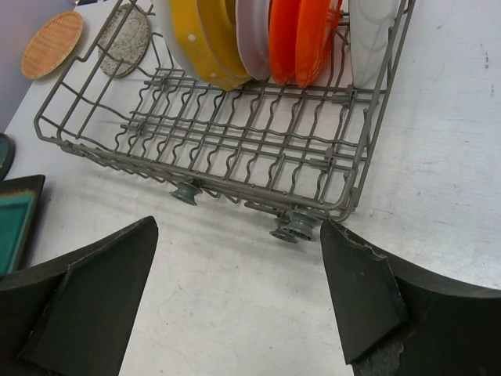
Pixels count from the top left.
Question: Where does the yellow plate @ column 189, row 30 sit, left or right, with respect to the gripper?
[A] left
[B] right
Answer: A

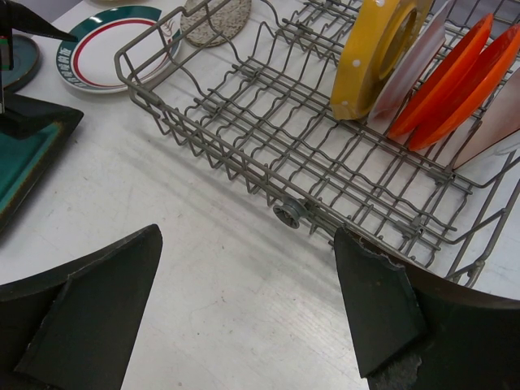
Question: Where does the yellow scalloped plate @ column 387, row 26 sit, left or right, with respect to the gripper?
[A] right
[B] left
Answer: A

